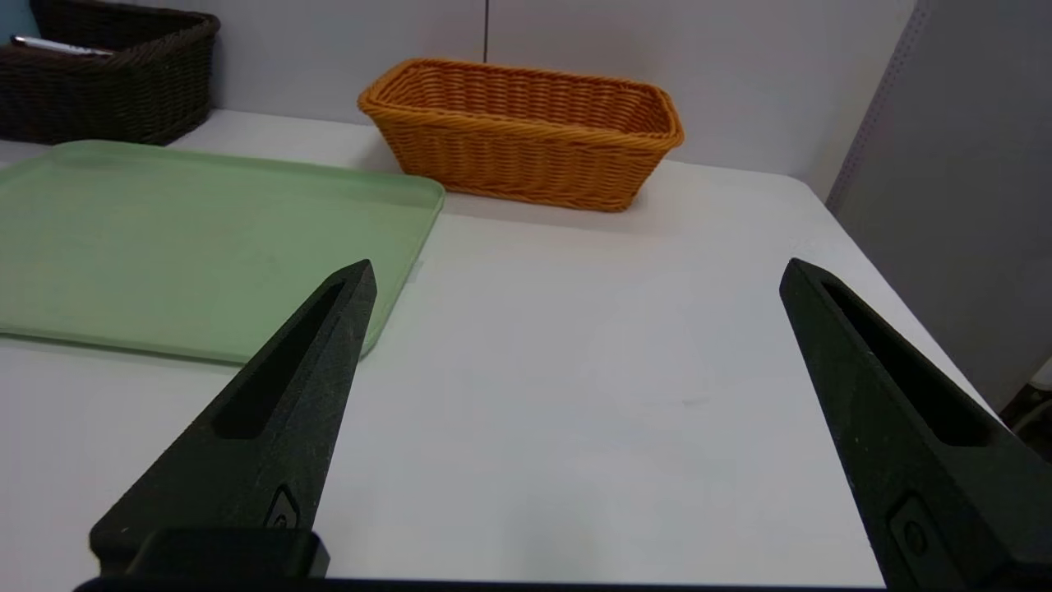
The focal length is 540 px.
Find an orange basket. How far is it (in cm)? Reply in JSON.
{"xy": [553, 138], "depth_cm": 45.0}
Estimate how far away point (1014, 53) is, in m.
0.60
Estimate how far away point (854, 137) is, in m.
0.67
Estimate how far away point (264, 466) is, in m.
0.07
